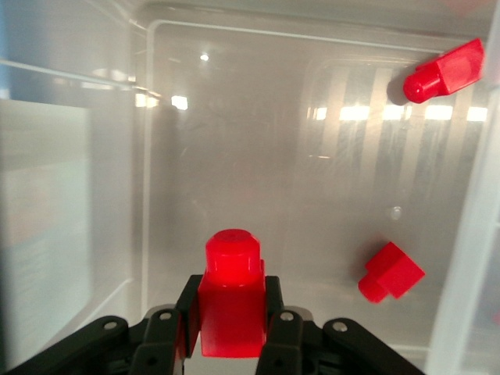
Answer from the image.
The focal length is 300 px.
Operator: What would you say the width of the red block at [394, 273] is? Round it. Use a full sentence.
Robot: The red block at [394, 273] is roughly 6 centimeters across.
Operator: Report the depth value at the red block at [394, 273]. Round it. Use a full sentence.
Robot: The red block at [394, 273] has a depth from the camera of 28 centimeters.
